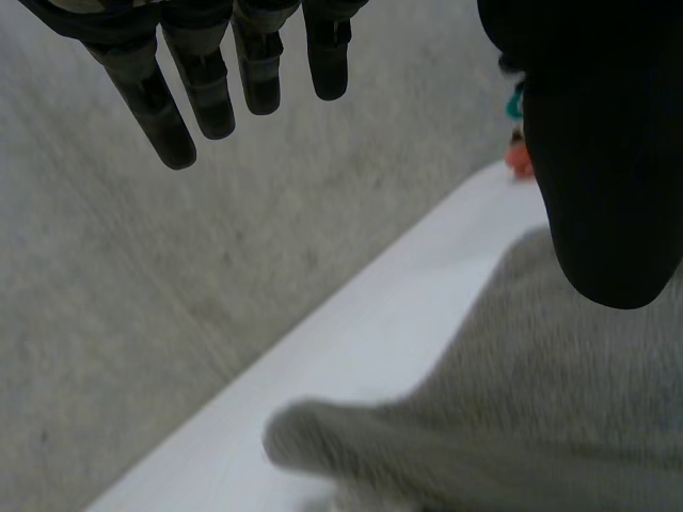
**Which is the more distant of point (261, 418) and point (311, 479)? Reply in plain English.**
Point (261, 418) is further away.

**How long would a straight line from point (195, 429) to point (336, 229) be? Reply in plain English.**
I'd say 37.7 centimeters.

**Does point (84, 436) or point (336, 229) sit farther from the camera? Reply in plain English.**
Point (336, 229) is more distant.

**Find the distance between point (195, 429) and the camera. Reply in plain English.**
Depth: 51.8 centimeters.

